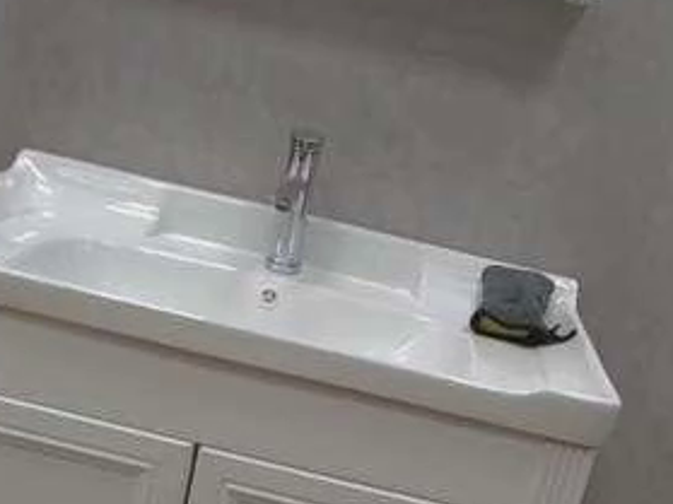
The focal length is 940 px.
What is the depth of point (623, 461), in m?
1.369
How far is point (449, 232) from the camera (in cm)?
129.8
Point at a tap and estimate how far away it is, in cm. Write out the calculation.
Location: (293, 201)
Edges: (281, 274), (305, 131)
Size in pixels = √((305 − 281)² + (274 − 131)²) = 145 px
Real size ≈ 19.0 cm
Distance from the camera = focal length × real size ÷ size in pixels = 940 × 19.0 ÷ 145 = 123.2 cm
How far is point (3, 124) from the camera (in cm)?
128.0
